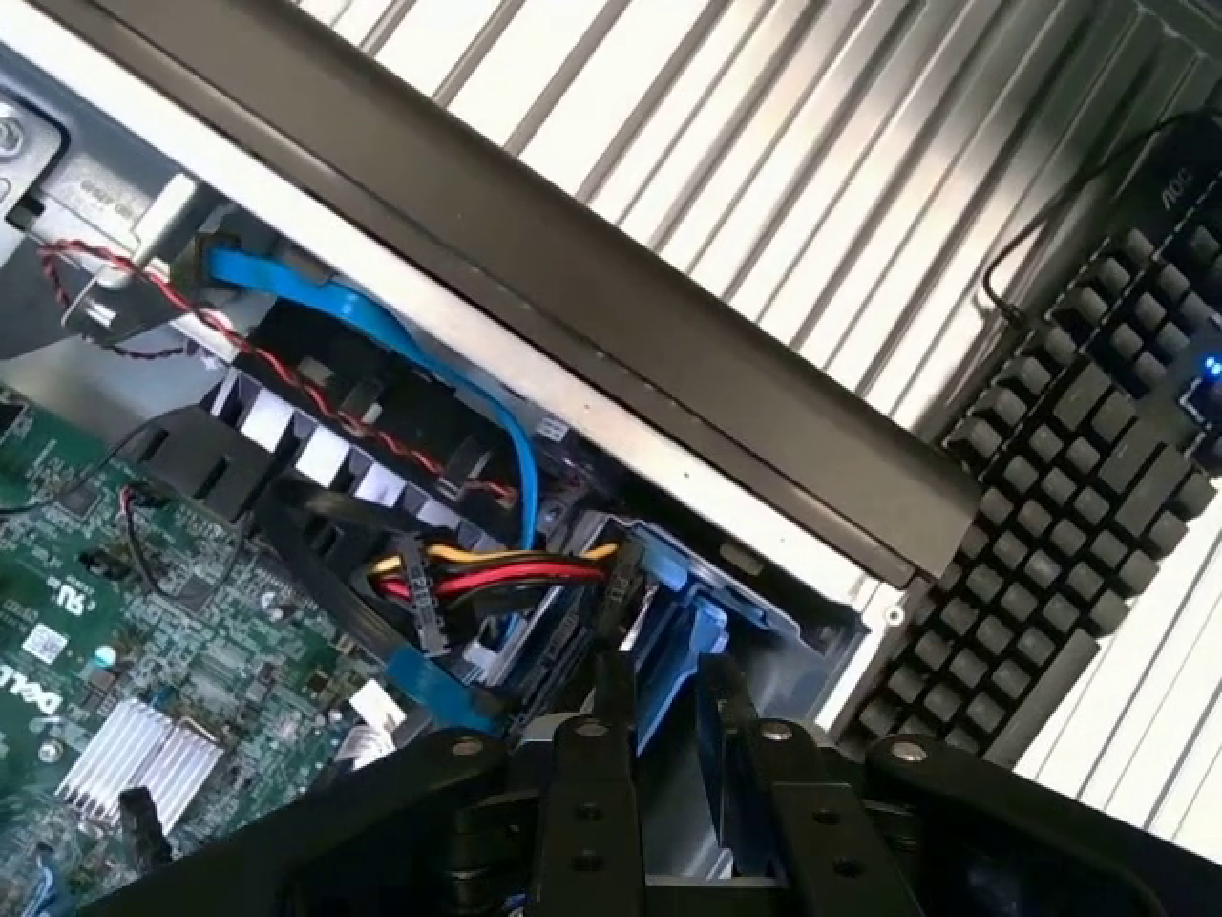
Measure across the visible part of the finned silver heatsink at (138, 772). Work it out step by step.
Actual span: about 4.8 cm
Edge pixels: (105, 824), (173, 720)
Span in pixels = sqrt((173 - 105)^2 + (824 - 720)^2) = 124 px
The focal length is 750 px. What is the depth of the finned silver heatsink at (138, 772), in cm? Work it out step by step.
Depth = focal length * actual span / span in pixels = 750 * 4.8 / 124 = 29.0 cm
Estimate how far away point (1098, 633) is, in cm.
34.5
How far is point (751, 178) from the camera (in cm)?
36.8
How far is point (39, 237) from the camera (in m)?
0.226
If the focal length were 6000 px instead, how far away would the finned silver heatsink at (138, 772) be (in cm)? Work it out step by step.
Depth = focal length * actual span / span in pixels = 6000 * 4.8 / 124 = 232.3 cm
